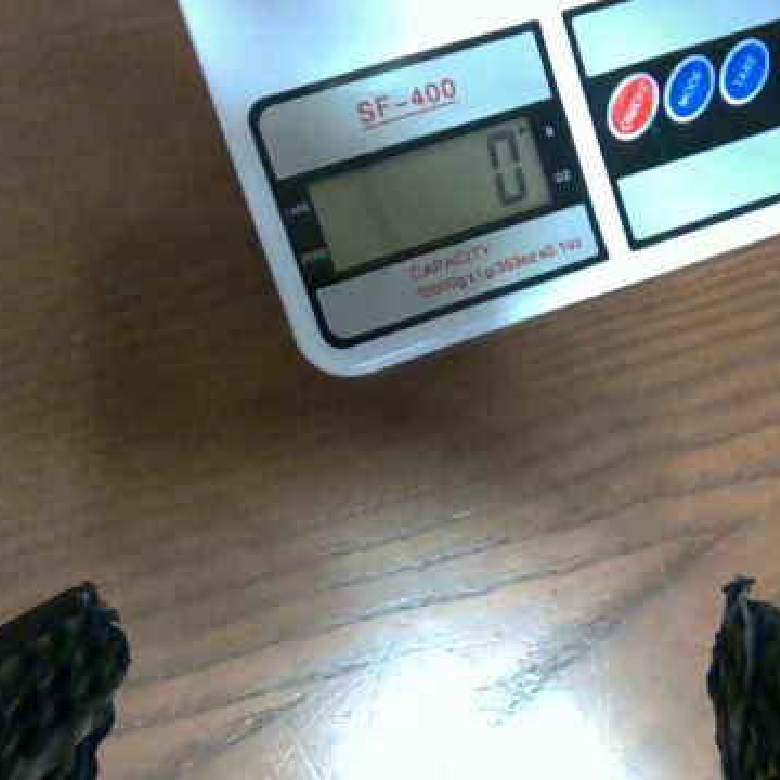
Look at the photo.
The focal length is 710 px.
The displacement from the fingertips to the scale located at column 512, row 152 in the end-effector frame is 21 millimetres to the right, 51 millimetres up and 94 millimetres forward.
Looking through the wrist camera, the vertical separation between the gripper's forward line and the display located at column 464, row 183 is 45 millimetres up.
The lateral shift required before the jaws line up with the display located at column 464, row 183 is 10 millimetres to the right.
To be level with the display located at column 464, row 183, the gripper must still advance 90 millimetres.
